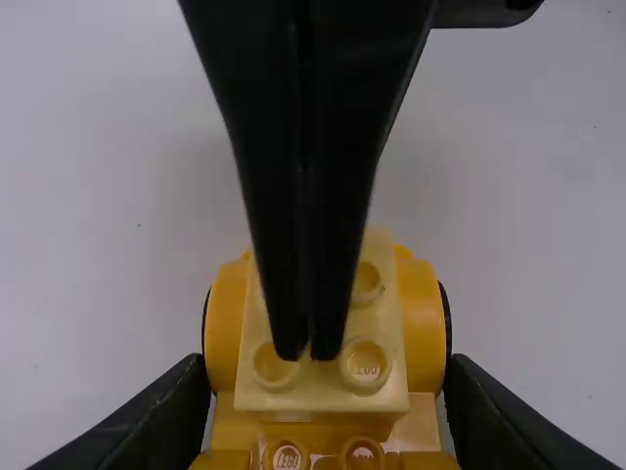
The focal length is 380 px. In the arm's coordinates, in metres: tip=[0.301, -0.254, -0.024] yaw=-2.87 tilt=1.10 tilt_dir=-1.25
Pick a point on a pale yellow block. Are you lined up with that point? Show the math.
Pale yellow block: pixel (319, 394)
Spot straight below the gripper: (323, 377)
Offset right in the image ≈ 0.001 m
Offset up in the image ≈ -0.010 m
Image right, in the arm's axes = (cos(yaw), sin(yaw)) = (cos(-2.87), sin(-2.87)) = (-0.963, -0.268)
Image up, in the arm's axes = (-sin(yaw), cos(yaw)) = (0.268, -0.963)
Move = offset right × image right + offset up × image up = 0.001 × (-0.963, -0.268) + (-0.010) × (0.268, -0.963) = (-0.004, 0.009) m
New position = tip + move = (0.301, -0.254) + (-0.004, 0.009) = (0.297, -0.245) m
Length of the move = √((-0.004)² + 0.009²) = 0.010 m
Lined up (within 0.02 m)? 0.010 < 0.02, so yes
